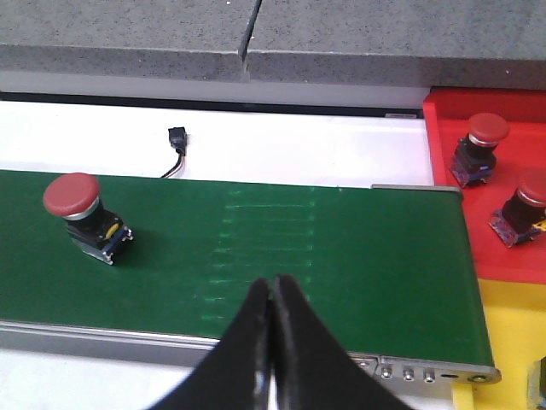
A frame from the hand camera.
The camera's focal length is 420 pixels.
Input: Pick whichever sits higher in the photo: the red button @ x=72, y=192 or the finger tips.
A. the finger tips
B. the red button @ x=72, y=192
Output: B
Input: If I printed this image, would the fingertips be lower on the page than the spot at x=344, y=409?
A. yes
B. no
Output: B
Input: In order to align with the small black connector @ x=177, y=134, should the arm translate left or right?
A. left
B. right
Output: A
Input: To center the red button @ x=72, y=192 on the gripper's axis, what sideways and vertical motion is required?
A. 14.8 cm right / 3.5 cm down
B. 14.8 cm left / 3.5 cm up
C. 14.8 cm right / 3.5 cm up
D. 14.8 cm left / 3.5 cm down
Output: D
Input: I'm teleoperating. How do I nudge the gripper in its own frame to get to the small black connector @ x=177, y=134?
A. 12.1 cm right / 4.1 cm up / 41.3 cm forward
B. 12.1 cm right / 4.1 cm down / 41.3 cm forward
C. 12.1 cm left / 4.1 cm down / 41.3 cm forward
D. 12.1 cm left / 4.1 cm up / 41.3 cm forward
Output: C
